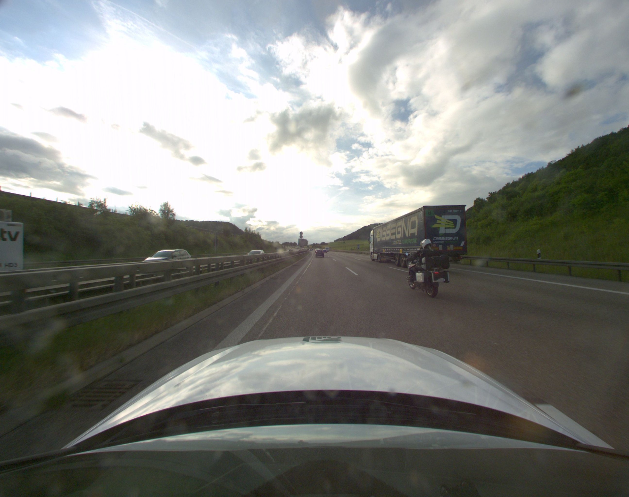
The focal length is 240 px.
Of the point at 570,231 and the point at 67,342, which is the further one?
the point at 570,231

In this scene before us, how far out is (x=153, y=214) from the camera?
43.2 meters

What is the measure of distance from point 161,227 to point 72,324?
45144 mm

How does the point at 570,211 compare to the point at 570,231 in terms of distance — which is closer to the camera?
the point at 570,231

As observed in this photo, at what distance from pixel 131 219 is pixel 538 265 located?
4825cm

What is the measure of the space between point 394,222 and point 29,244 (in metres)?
22.5

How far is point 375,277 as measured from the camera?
1233 cm

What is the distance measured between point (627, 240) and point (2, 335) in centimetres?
2580

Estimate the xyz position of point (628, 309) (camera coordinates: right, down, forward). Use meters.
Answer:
(7.28, 1.44, 5.53)

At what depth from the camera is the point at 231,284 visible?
878 centimetres

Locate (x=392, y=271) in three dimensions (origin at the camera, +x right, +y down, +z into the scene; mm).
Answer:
(4906, 1600, 15715)

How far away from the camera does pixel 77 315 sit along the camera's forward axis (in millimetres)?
3135

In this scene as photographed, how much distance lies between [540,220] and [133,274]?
34600 millimetres

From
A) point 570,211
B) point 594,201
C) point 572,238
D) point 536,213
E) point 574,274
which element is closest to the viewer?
point 574,274

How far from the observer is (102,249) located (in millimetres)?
26491

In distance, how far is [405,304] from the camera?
6.41m

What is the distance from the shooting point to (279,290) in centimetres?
901

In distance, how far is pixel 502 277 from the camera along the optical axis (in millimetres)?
11752

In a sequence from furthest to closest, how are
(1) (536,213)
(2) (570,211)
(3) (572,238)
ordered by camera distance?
(1) (536,213)
(2) (570,211)
(3) (572,238)

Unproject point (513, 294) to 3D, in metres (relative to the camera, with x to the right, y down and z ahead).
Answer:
(6.21, 1.48, 7.51)

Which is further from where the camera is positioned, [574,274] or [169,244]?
[169,244]

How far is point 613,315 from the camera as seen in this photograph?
512cm

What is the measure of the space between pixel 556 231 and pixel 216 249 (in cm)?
6289
